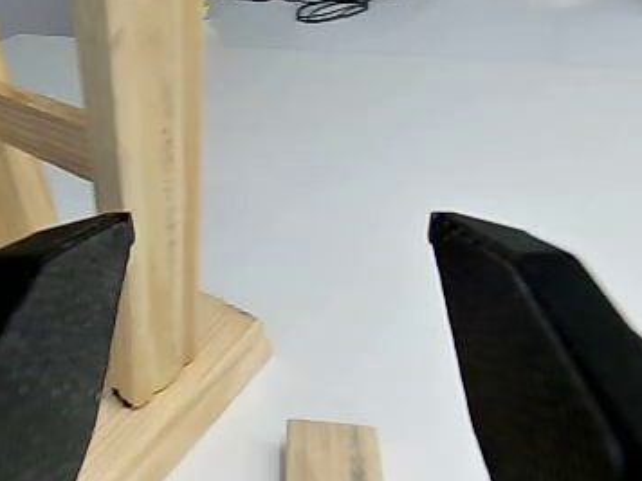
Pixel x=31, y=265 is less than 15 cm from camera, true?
yep
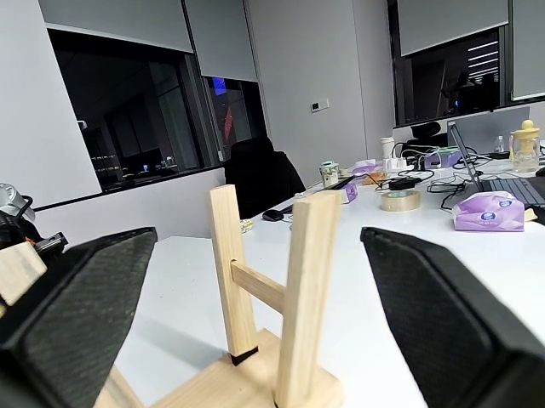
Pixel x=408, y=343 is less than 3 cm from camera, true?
nope
